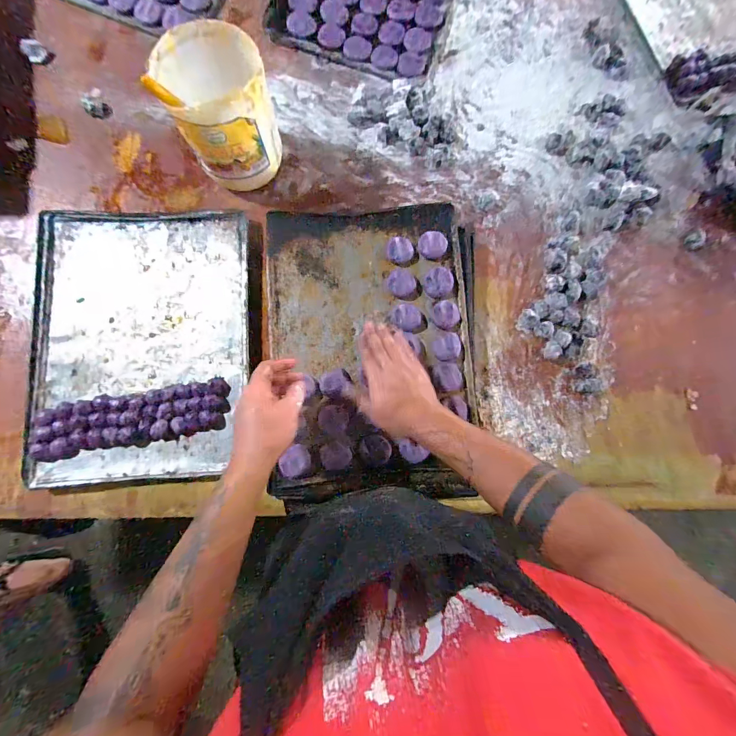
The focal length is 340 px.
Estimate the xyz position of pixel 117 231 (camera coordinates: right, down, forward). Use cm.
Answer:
(-42.6, -23.2, 57.7)

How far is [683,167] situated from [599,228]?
0.773 feet

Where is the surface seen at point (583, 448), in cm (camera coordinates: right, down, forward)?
(37.5, 14.0, 59.1)

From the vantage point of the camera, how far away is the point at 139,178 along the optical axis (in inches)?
24.24

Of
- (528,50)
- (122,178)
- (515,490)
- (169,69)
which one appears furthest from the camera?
(528,50)

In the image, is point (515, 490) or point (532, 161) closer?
point (515, 490)

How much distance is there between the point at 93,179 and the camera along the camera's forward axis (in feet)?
1.993

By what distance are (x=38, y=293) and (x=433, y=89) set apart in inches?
31.11

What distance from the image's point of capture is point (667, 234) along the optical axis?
64.2 cm

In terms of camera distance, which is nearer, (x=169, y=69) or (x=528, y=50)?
(x=169, y=69)

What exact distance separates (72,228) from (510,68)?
871 millimetres

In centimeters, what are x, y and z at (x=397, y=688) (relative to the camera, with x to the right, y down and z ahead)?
(1.7, 18.4, 19.5)

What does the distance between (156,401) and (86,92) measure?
22.97 inches

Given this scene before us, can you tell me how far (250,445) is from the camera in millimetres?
388

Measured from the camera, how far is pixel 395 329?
549 millimetres

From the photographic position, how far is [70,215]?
0.573 metres

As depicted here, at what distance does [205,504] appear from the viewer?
358 millimetres

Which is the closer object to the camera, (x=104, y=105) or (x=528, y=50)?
(x=104, y=105)

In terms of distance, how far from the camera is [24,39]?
2.002 feet

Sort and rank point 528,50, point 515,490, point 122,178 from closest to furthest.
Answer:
1. point 515,490
2. point 122,178
3. point 528,50

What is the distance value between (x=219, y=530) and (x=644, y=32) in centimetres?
119.2

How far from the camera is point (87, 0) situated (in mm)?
636

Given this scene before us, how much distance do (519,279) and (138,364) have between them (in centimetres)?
69.0
